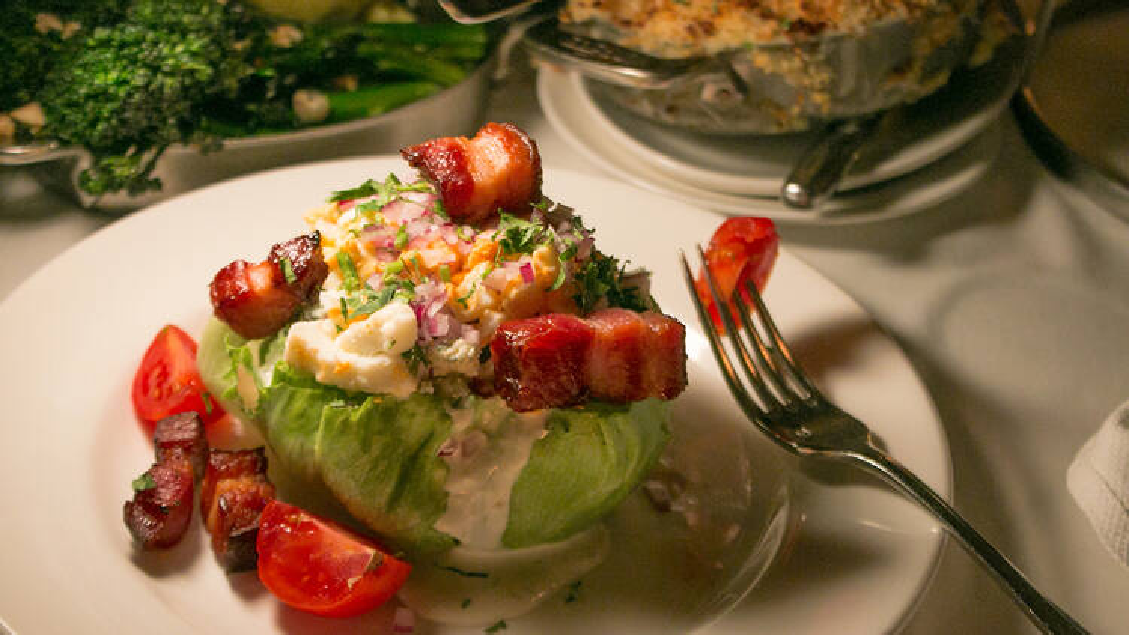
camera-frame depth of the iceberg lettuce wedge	14.9 in
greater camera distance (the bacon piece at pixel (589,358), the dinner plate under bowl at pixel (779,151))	the dinner plate under bowl
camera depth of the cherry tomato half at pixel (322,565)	14.2 in
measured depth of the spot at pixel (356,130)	21.5 in
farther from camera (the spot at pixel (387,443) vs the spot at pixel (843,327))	the spot at pixel (843,327)
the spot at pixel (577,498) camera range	15.2 in
